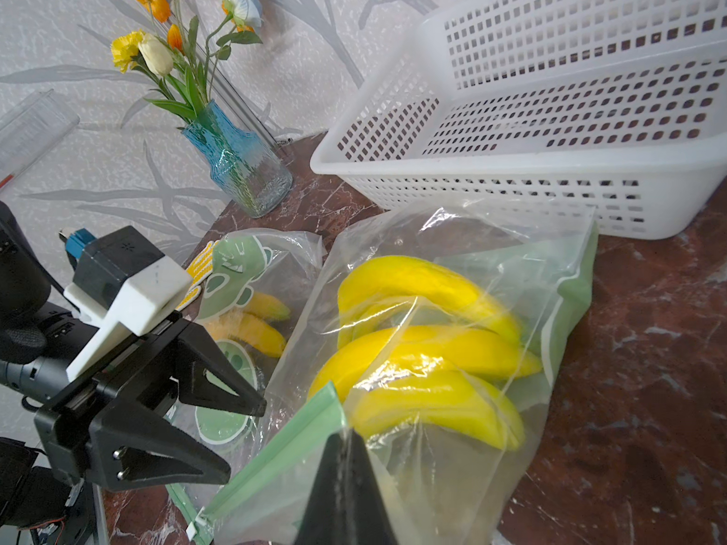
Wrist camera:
The distance from the fingertips to the white basket at pixel (565, 98) is 39.7 cm.
